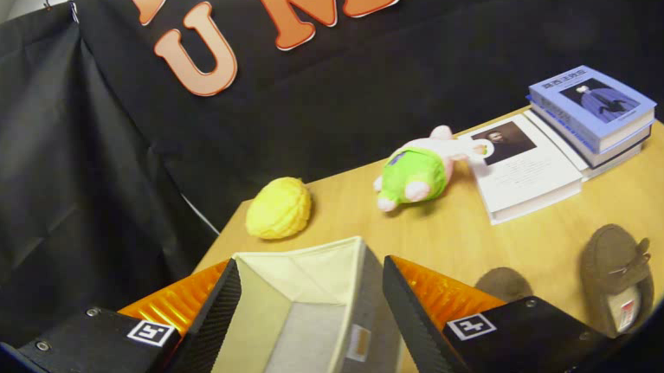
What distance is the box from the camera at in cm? 31
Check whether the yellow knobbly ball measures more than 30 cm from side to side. no
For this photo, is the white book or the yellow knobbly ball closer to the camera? white book
